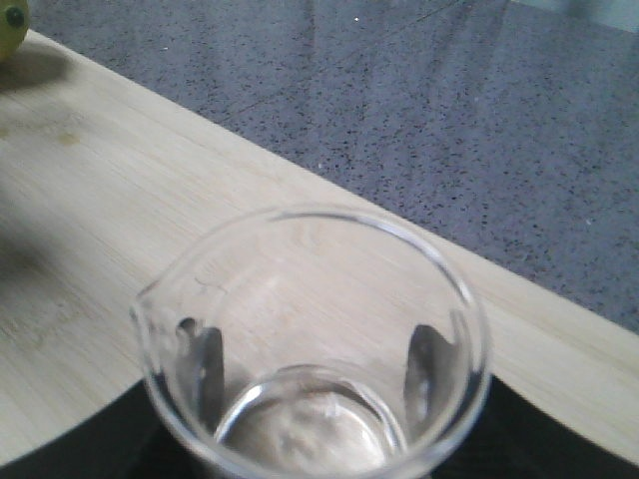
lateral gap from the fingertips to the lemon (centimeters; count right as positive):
-13.9
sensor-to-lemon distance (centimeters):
22.0
